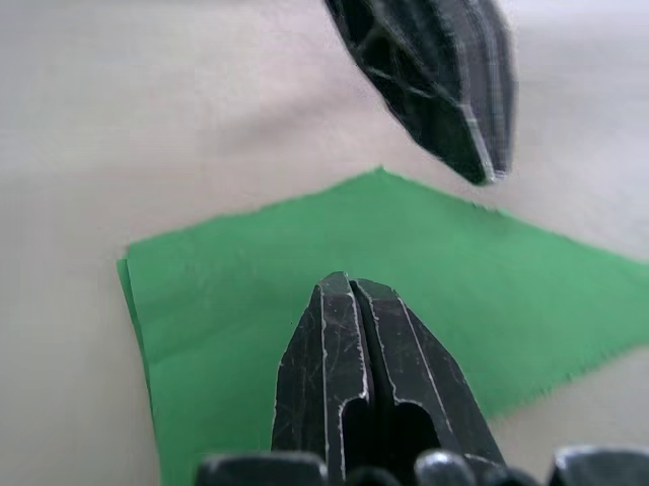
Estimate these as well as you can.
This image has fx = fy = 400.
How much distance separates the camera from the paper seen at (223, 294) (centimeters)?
10.7 centimeters

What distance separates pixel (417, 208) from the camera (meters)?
0.121 meters

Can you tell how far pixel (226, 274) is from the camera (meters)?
0.110 meters

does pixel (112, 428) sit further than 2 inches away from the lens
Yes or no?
yes

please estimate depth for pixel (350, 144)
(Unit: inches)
5.3 inches

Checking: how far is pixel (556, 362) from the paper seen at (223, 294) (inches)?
3.4 inches

